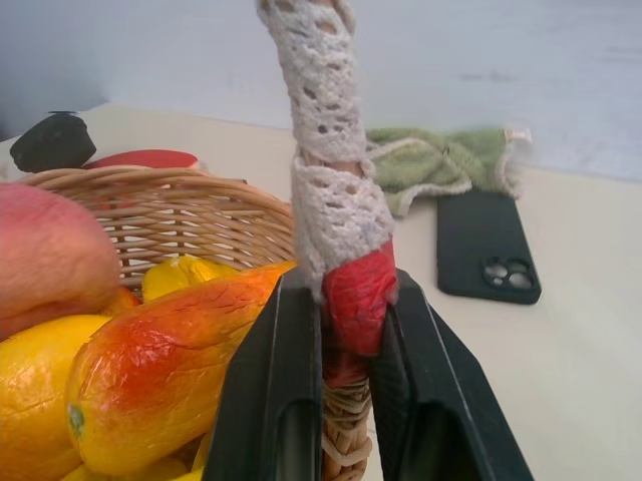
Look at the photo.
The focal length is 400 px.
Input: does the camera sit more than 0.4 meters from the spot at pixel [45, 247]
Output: No.
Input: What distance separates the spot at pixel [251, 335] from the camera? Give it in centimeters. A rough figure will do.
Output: 7 centimeters.
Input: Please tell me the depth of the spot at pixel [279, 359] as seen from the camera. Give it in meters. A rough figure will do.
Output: 0.06 meters.
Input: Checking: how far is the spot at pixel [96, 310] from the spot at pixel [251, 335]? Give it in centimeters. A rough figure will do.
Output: 14 centimeters.
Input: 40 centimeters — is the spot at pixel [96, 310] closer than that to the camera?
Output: Yes.
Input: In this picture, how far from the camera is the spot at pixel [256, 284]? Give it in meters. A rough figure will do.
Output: 0.13 meters.
